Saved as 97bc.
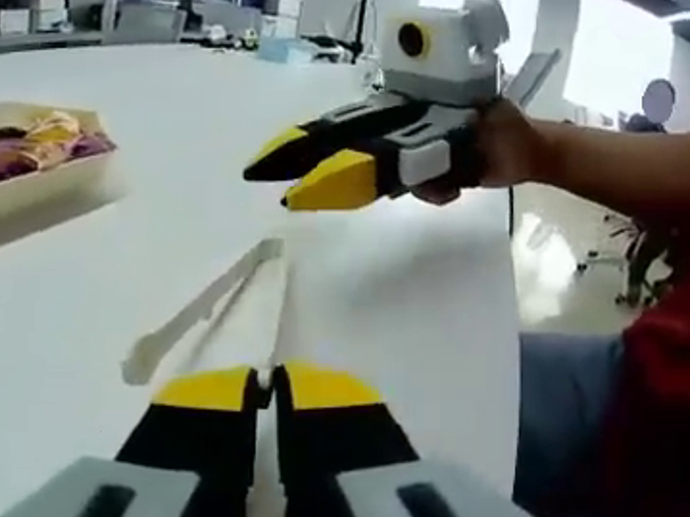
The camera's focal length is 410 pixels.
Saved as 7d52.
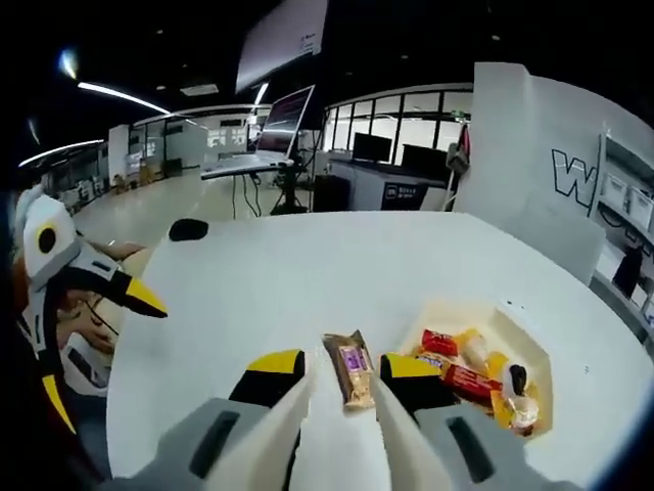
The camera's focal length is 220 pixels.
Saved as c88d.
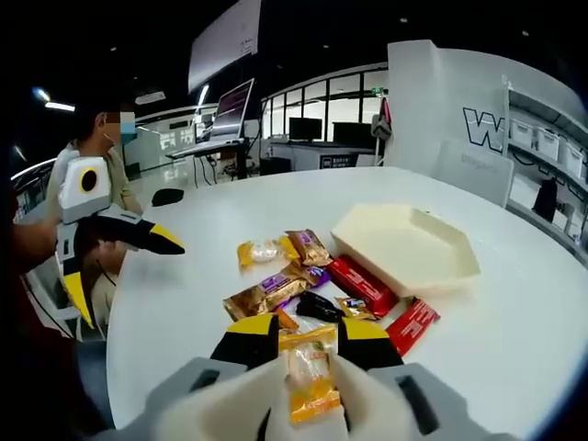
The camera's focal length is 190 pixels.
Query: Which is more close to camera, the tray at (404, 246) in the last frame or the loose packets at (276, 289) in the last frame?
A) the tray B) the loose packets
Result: B) the loose packets
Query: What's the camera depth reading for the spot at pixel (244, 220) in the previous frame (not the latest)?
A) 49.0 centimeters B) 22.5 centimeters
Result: A) 49.0 centimeters
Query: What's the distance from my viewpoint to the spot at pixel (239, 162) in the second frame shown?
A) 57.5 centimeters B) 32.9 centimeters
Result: A) 57.5 centimeters
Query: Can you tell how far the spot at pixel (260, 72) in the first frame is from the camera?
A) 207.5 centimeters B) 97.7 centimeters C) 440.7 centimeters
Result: B) 97.7 centimeters
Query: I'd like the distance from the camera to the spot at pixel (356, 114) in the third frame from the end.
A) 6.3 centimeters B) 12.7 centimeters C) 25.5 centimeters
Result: C) 25.5 centimeters
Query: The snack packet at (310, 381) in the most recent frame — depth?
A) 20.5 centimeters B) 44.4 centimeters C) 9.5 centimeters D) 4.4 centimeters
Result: C) 9.5 centimeters
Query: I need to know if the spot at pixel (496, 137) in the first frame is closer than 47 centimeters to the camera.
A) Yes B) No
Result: A) Yes
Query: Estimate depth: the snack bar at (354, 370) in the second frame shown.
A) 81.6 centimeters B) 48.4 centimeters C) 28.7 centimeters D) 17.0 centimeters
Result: D) 17.0 centimeters
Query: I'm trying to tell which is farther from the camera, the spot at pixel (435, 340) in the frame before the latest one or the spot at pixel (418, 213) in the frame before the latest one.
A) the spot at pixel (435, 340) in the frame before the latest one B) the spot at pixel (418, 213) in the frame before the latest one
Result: B) the spot at pixel (418, 213) in the frame before the latest one
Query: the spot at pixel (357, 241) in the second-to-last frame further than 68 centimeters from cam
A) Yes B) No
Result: B) No
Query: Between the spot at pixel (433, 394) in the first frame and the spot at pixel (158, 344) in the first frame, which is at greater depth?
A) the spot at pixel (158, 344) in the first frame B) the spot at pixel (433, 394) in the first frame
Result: B) the spot at pixel (433, 394) in the first frame
